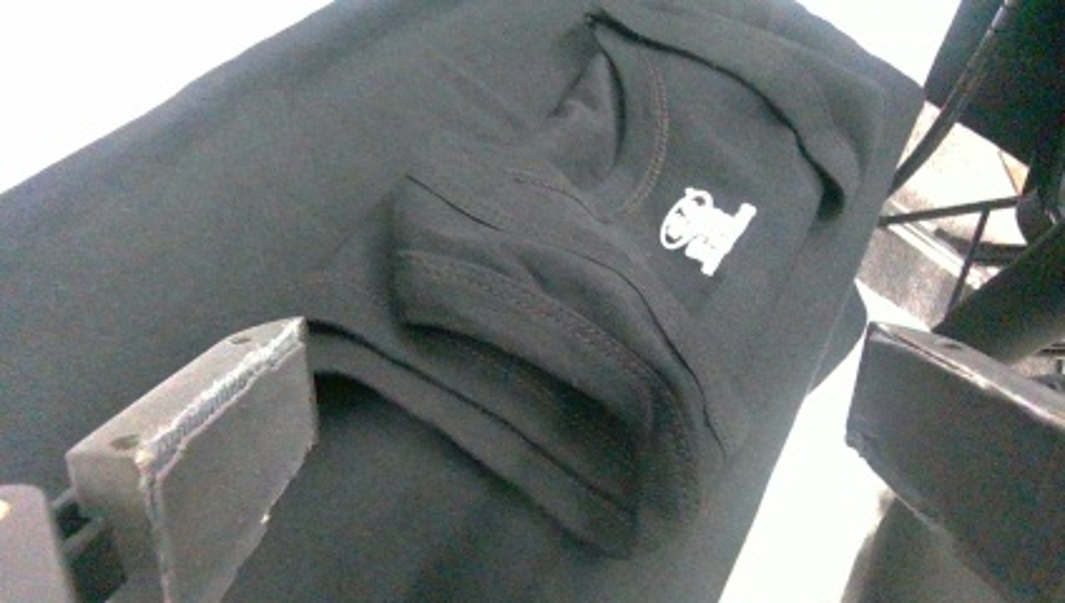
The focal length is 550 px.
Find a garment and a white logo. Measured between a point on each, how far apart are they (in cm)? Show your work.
Garment: pixel (553, 365), depth ~ 12.9 cm
White logo: pixel (709, 229), depth ~ 18.3 cm
Offset in the image plane ~ 6.7 cm
Depth offset = 18.3 - 12.9 = 5.4 cm
Straight-line distance = sqrt(offset in the image plane**2 + depth offset**2) = sqrt(6.7**2 + 5.4**2) = 8.6 cm
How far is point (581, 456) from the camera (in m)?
0.14
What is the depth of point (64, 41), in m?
0.18
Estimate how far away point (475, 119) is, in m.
0.20
